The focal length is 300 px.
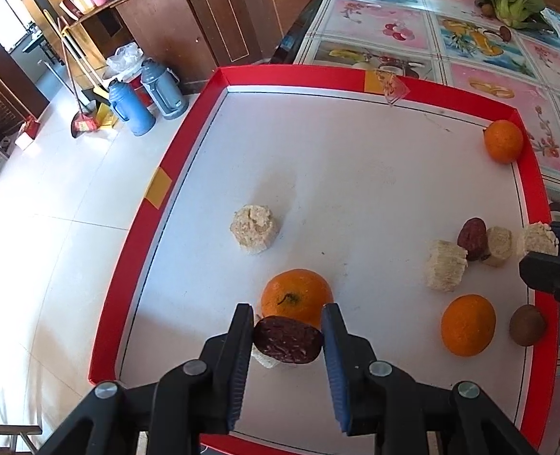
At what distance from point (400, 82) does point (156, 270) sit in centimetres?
22.3

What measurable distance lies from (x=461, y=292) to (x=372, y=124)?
0.449 feet

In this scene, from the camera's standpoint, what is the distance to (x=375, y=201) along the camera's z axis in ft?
0.595

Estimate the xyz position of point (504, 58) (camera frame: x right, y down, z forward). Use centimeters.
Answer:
(27.4, -21.2, 24.1)

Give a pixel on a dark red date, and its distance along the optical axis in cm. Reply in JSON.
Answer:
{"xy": [473, 238], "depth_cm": 14.5}

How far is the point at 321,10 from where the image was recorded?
1.044ft

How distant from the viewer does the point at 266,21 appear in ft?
3.918

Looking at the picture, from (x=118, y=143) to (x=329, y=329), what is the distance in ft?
5.897

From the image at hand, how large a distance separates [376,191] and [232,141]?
11.3 centimetres

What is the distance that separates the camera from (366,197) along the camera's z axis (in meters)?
0.184

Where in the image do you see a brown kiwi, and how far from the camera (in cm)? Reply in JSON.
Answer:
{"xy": [527, 325], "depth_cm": 11.4}

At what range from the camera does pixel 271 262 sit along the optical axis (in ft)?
0.569

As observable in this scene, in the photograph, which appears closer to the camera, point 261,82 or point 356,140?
point 356,140

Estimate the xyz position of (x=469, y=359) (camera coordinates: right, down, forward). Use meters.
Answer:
(0.107, 0.073, 0.129)

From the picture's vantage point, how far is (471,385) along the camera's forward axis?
0.201ft

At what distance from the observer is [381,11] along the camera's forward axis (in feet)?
1.027

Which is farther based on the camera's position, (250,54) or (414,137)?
(250,54)

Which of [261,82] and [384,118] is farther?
[261,82]

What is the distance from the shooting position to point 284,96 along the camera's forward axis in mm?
235

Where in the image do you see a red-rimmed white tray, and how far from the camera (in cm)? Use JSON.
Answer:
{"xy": [173, 172], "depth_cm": 20.1}

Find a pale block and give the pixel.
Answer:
[267,361]
